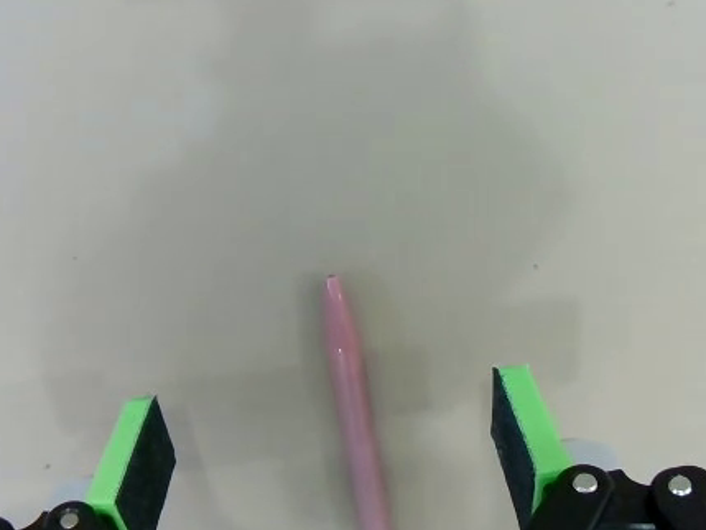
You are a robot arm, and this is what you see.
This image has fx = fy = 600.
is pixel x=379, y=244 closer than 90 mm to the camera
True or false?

False

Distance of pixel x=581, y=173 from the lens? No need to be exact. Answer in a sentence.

The photo places pixel x=581, y=173 at a depth of 151 mm.

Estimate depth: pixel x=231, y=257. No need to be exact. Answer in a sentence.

Pixel x=231, y=257 has a depth from the camera of 154 mm.

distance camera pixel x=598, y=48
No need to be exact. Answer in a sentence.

In this image, the depth of pixel x=598, y=48 is roughly 140 mm.

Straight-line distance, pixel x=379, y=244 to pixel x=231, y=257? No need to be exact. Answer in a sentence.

The estimated distance from pixel x=231, y=257 to pixel x=379, y=244 is 39 mm.

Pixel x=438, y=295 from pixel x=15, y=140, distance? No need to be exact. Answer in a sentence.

The real-world distance between pixel x=438, y=295 and pixel x=15, y=140 is approximately 123 mm.

